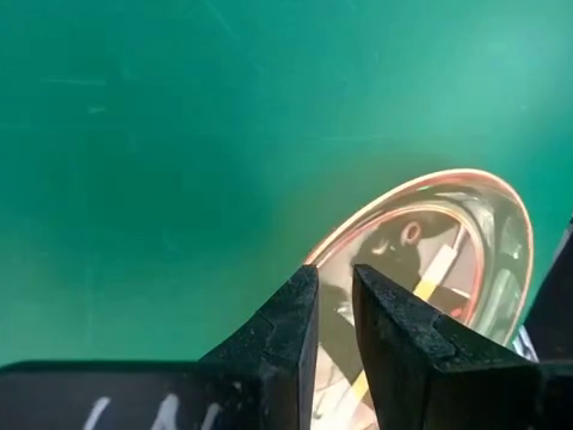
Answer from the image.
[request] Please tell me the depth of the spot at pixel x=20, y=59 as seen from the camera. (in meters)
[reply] 0.072 m from the camera.
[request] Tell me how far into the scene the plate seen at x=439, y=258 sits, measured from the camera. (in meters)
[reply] That's 0.168 m.
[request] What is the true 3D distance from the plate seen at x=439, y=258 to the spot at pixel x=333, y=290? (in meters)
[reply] Best guess: 0.060 m.
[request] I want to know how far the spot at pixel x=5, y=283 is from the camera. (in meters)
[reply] It's 0.083 m away.
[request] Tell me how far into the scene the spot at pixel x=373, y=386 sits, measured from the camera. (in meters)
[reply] Maybe 0.086 m.
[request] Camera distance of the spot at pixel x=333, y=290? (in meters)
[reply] Roughly 0.138 m.
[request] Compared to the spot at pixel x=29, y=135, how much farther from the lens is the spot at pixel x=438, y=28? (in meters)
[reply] Estimated 0.044 m.
